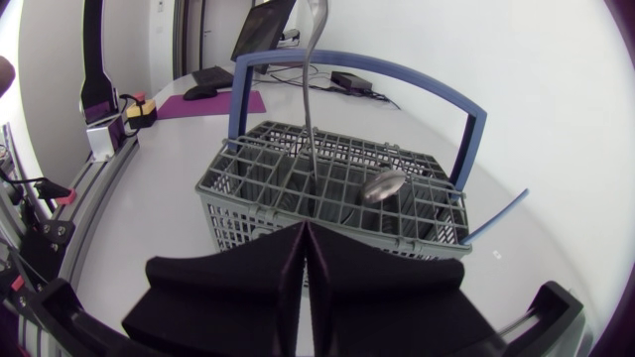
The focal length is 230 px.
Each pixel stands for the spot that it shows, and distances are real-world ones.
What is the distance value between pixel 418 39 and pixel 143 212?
100.2cm

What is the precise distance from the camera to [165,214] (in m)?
0.271

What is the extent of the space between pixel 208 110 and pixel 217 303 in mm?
663

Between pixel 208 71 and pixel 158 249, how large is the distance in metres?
1.074

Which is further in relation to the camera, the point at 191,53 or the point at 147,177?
the point at 191,53

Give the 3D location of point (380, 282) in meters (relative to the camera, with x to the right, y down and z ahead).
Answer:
(0.014, 0.022, 0.038)

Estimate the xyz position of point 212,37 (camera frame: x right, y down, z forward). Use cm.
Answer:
(-183.7, -250.5, 354.0)

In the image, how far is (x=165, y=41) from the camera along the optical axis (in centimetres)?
197.5

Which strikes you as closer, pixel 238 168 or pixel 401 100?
pixel 238 168

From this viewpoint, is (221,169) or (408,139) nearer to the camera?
(221,169)

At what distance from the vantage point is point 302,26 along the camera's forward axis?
82.61 inches

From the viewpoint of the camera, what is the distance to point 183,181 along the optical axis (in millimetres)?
335

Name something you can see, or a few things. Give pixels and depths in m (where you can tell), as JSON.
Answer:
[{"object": "spoon bowl", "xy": [383, 185], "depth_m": 0.149}, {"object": "thin blue stick", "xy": [496, 217]}, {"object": "basket", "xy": [257, 188], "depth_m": 0.163}]

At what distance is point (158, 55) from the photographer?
6.707ft

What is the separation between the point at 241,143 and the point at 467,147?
0.198 m

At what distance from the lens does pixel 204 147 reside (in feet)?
1.433

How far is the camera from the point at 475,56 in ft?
1.617

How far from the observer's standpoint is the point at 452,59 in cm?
58.5
